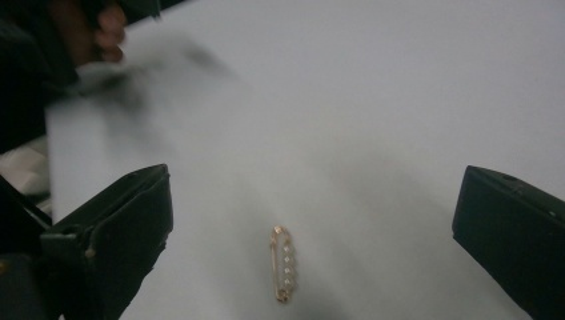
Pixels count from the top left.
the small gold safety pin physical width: 0.5 inches
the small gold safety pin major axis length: 1.6 inches
